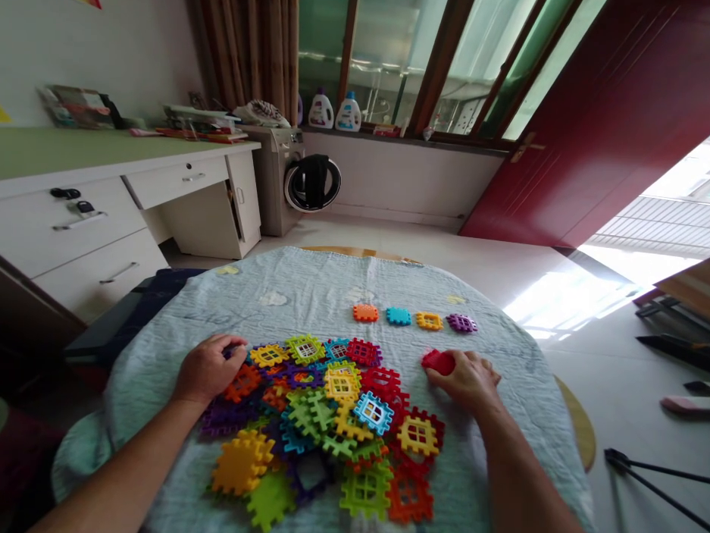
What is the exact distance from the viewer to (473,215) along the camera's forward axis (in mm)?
2180

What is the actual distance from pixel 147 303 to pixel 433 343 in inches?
24.29

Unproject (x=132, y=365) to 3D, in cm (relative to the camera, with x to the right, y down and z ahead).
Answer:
(-34.5, 20.3, 35.7)

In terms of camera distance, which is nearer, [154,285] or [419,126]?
[154,285]

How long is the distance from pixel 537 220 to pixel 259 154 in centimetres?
246.9

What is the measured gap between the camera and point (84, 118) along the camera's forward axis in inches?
32.10

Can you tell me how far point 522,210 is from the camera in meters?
2.13

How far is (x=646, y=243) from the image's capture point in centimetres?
318.3

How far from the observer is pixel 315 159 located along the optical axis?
1.44m

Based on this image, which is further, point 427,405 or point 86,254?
point 86,254

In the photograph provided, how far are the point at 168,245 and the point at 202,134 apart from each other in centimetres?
84.3

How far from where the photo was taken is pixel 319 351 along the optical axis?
0.41 m

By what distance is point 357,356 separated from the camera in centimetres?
42.1

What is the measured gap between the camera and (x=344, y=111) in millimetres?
1645

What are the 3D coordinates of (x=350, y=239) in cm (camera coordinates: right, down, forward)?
(-4.1, -27.2, 179.4)

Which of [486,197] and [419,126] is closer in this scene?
[419,126]

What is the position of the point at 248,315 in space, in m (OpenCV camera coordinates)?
(-0.221, 0.133, 0.484)

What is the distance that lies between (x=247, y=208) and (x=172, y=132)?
0.48 m

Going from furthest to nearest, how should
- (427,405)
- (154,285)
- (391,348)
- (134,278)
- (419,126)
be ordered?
(419,126)
(134,278)
(154,285)
(391,348)
(427,405)

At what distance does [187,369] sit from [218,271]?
334 millimetres

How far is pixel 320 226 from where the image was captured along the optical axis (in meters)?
1.96

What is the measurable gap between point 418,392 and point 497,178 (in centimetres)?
210.8

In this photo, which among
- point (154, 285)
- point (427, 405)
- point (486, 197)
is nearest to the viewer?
point (427, 405)
